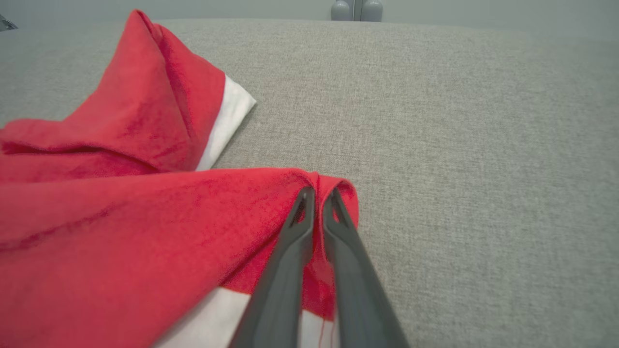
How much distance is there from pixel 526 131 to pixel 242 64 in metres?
0.20

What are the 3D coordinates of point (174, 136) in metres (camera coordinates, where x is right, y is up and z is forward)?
(-0.066, 0.017, 0.116)

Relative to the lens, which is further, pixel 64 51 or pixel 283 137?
pixel 64 51

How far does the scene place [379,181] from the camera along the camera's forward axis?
5.00 inches

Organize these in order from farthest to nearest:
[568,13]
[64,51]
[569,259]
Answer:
[568,13] → [64,51] → [569,259]

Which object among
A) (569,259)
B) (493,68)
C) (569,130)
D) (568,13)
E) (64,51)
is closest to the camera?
(569,259)

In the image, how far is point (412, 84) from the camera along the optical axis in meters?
0.16

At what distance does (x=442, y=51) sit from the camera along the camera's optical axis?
0.600ft

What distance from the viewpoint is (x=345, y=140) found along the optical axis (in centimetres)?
14.1

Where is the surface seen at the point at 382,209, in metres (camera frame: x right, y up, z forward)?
(0.037, -0.019, 0.120)

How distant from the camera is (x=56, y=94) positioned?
0.618ft

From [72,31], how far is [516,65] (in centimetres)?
43.7

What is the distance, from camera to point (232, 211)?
0.10 m

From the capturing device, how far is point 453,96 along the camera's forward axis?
15.6 cm

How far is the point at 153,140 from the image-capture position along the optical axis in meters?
0.11

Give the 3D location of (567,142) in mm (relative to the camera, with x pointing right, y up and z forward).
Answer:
(153, 17, 134)

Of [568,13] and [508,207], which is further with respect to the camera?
[568,13]

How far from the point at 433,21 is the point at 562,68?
365 millimetres

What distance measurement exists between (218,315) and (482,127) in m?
0.17

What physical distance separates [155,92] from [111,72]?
29 millimetres

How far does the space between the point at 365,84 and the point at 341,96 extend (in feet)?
0.07

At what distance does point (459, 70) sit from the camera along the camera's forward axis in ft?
0.56

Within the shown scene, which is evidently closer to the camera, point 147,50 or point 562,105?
point 147,50
